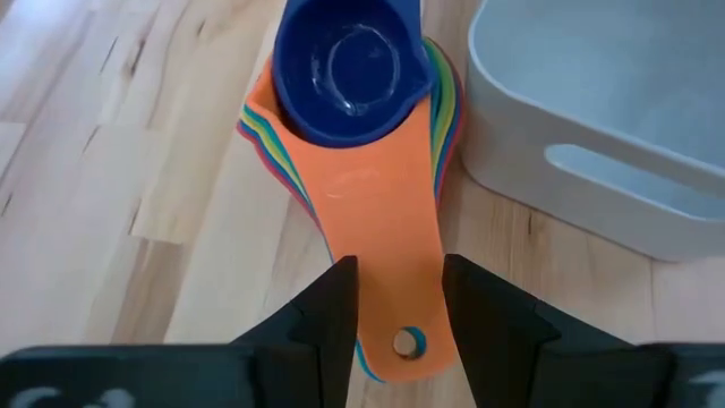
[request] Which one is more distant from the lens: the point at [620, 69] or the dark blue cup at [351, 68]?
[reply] The point at [620, 69].
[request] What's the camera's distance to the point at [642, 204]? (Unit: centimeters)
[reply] 13.2 centimeters.
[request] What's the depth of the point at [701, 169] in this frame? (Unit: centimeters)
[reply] 10.2 centimeters.
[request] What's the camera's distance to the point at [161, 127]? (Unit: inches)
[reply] 8.4 inches.
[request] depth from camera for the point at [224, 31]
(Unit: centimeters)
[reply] 23.4 centimeters.
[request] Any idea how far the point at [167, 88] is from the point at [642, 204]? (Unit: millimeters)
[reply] 250 millimeters.
